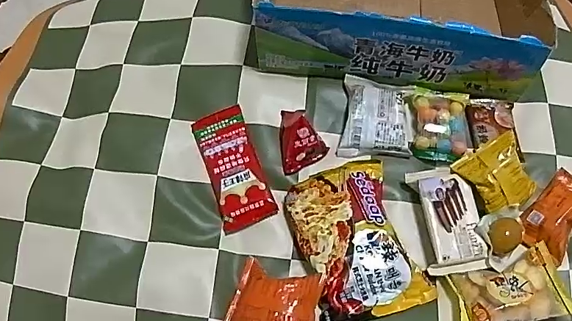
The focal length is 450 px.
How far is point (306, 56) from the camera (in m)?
0.535
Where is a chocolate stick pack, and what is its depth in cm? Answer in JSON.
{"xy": [451, 217], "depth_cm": 49.2}
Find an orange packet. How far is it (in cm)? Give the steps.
Pixel: (273, 308)
Opposite edges: (234, 293), (316, 320)
Span in the image = √((316 − 234)² + (320 − 293)²) = 86 px
Actual span ≈ 8.9 cm
Distance from the camera = focal length × actual span / span in the image = 450 × 8.9 / 86 = 46.6 cm
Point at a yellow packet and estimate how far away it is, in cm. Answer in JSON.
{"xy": [494, 172], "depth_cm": 50.4}
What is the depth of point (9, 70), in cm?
58.8
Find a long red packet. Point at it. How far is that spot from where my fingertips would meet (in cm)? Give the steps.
Where the fingertips would meet: at (299, 315), depth ≈ 13.1 cm
Long red packet: at (231, 167), depth ≈ 51.9 cm
Forward = object depth − fingertip depth = 51.9 − 13.1 = 38.8 cm
Right of the fingertips ≈ -8.0 cm
Down from the fingertips ≈ -7.0 cm
Distance = √(forward² + right² + down²) = √(38.8² + (-8.0)² + (-7.0)²) = 40.2 cm
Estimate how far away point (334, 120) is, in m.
0.552
